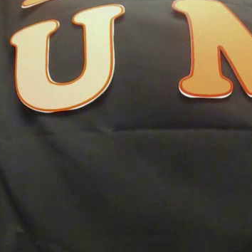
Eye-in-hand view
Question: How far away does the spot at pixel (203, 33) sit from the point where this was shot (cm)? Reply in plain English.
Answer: I'd say 47.6 centimeters.

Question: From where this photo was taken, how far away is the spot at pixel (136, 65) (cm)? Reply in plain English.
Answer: Somewhere near 50.1 centimeters.

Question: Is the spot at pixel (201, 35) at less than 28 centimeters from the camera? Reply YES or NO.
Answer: NO

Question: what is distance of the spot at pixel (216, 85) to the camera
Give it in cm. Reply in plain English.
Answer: 47.3 centimeters or so.

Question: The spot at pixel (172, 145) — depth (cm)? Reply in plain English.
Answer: Roughly 48.9 centimeters from the viewpoint.

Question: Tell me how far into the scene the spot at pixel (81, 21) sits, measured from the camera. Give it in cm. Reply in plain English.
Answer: It's roughly 52.7 centimeters from the lens.

